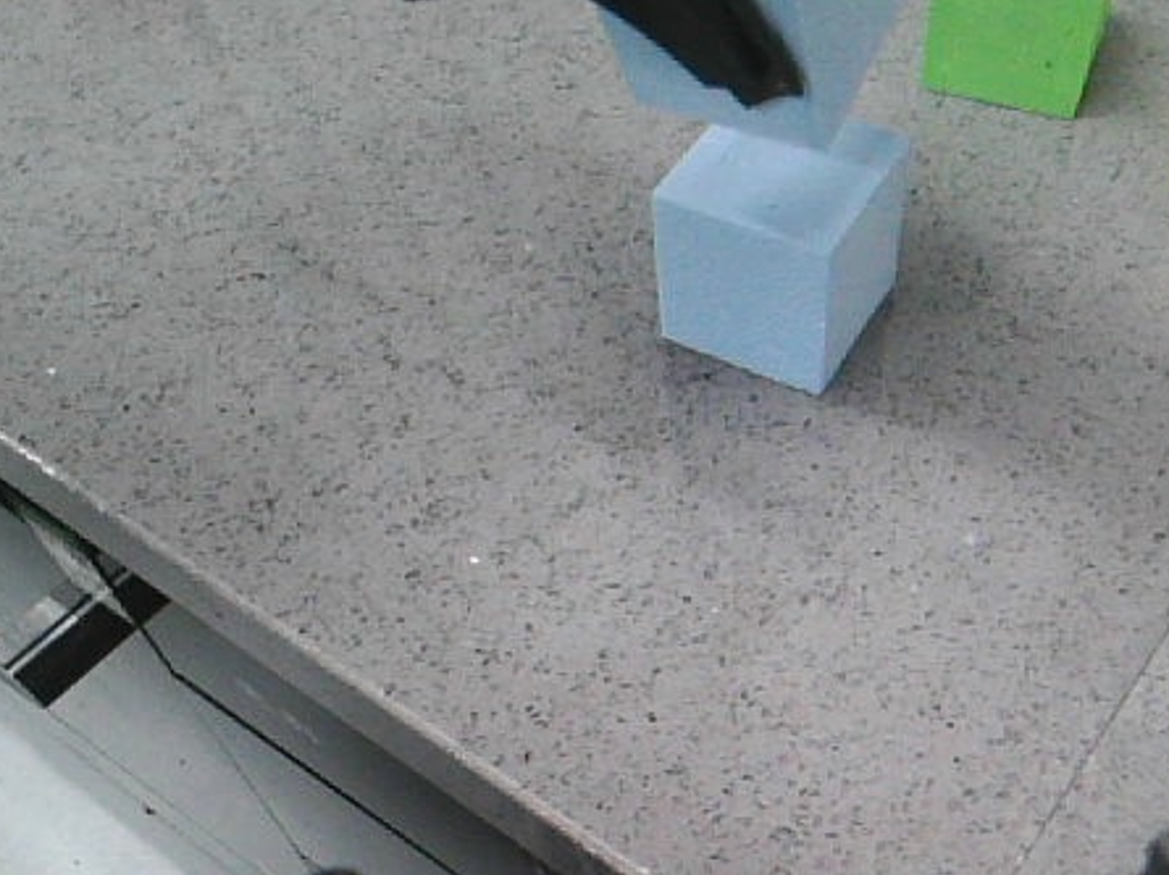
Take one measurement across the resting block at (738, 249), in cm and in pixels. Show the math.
True span ≈ 8.0 cm
Opposite edges: (654, 244), (895, 260)
Span in the image = √((895 - 654)² + (260 - 244)²) = 242 px
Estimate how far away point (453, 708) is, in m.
0.354
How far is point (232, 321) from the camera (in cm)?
43.7
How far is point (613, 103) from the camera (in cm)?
50.4
